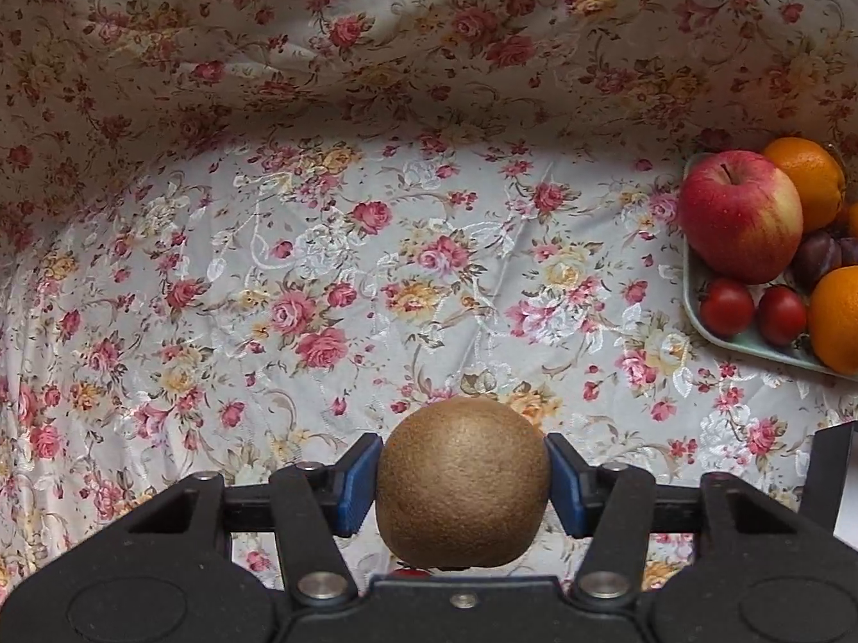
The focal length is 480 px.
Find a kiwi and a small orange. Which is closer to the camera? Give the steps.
Kiwi: pixel (462, 483), depth ≈ 11.4 cm
Small orange: pixel (819, 179), depth ≈ 22.5 cm
Comparison: 11.4 < 22.5
Closer to the camera: kiwi
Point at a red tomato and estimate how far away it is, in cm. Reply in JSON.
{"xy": [726, 306], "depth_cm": 23.7}
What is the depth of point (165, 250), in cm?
28.1
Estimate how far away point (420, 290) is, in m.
0.267
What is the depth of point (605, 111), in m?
0.286
